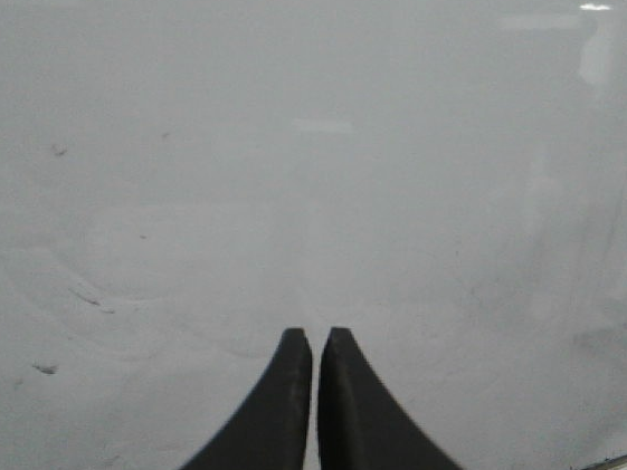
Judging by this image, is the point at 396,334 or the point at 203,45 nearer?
the point at 203,45

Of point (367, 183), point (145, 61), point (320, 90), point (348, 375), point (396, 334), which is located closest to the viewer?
point (348, 375)

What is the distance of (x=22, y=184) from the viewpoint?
167mm

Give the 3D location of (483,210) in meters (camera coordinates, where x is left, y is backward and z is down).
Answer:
(-0.076, -0.245, -0.011)

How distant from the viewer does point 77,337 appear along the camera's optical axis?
0.618ft

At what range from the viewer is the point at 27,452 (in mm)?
195

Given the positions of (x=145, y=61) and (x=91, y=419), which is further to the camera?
(x=91, y=419)

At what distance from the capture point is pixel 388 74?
0.672 ft

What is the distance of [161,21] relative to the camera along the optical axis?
0.168m

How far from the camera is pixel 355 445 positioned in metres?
0.074

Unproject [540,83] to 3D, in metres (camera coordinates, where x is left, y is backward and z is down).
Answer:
(-0.098, -0.236, -0.066)

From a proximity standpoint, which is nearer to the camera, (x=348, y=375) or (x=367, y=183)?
(x=348, y=375)

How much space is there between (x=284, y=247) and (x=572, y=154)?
0.481 ft

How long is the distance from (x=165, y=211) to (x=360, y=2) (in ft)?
0.327

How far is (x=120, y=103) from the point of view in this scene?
171 mm

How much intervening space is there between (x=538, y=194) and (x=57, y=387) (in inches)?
8.41

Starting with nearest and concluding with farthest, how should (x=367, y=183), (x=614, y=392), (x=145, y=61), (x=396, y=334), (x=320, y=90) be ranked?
(x=145, y=61)
(x=320, y=90)
(x=367, y=183)
(x=396, y=334)
(x=614, y=392)

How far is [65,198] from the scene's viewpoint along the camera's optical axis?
0.567 feet

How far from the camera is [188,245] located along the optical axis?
194mm

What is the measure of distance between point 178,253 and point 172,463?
0.285 ft

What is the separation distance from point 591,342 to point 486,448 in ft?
0.270

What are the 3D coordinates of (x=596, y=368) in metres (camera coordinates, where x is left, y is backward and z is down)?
(-0.161, -0.318, 0.076)

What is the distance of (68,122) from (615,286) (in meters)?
0.280
